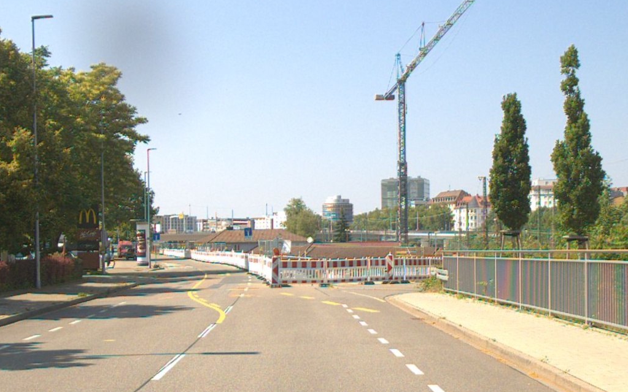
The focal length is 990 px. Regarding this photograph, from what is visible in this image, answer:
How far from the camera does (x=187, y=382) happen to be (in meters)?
11.6

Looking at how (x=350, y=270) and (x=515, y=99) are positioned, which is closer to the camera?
(x=515, y=99)

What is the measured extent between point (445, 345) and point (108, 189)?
177 feet

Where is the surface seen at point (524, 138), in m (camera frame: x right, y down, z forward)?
(6.84, -1.78, 32.38)

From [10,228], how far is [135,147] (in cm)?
3277

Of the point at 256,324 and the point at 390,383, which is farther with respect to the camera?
the point at 256,324

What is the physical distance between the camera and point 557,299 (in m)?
19.8

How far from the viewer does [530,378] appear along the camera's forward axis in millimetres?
11942

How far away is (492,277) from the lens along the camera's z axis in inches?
1011

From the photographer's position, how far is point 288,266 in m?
40.8

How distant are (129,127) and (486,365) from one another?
59934 millimetres

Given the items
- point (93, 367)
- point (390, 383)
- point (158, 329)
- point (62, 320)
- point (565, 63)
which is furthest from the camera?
point (565, 63)

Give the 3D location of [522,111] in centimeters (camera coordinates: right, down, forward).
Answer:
(675, -258, 3233)

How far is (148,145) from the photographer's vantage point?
231 ft

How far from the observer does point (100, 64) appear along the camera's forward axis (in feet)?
225

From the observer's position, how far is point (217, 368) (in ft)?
42.9

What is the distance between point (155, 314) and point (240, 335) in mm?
6840

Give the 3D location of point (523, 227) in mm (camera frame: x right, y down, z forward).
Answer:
(8157, 1166, 38547)

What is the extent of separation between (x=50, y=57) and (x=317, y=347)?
4229 cm

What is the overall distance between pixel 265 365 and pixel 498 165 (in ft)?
65.7

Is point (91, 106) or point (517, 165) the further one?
point (91, 106)

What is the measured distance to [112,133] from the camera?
219 feet

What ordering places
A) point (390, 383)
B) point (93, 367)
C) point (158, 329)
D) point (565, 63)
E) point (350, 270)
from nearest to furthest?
point (390, 383) → point (93, 367) → point (158, 329) → point (565, 63) → point (350, 270)
